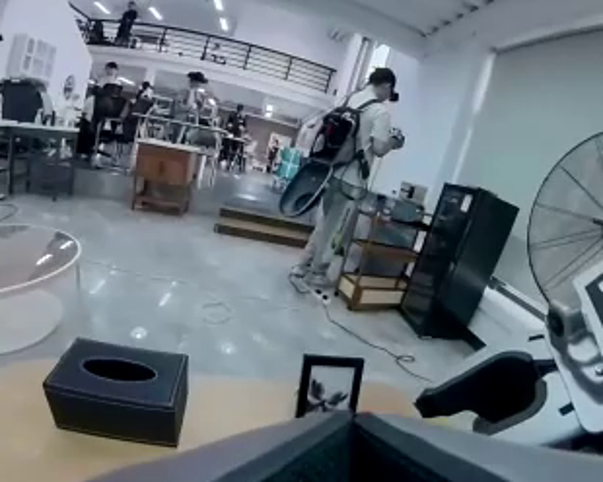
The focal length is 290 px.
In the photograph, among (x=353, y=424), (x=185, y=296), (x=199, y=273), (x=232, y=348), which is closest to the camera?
(x=353, y=424)

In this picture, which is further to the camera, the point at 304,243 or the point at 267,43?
the point at 267,43

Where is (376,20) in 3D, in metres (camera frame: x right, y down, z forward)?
(0.859, -2.847, 3.222)

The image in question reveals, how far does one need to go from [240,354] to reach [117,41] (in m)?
5.66

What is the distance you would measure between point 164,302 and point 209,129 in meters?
3.22

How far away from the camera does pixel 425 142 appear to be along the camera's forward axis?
124.94 inches

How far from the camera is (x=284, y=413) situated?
0.52 metres

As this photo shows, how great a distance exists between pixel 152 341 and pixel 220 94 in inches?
177.83

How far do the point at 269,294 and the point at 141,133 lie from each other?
10.529 feet

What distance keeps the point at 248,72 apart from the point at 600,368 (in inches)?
215.50

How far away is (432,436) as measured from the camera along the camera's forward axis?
0.07 metres

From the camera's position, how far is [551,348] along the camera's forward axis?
0.15 metres

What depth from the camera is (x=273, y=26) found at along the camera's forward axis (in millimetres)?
4345

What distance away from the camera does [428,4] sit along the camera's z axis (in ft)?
8.67

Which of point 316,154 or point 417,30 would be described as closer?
point 316,154

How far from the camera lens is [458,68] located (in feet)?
9.03

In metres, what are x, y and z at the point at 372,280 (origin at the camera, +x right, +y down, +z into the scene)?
(0.568, 0.319, 2.290)

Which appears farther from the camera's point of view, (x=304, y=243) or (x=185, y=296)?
(x=304, y=243)

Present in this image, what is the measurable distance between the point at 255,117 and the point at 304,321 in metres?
4.07

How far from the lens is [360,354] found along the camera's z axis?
157.1 cm

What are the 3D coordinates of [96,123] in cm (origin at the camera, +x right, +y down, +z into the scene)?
(-302.6, -174.6, 383.9)

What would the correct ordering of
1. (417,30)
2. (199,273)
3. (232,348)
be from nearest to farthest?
(232,348), (199,273), (417,30)

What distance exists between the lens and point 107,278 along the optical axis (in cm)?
178.4
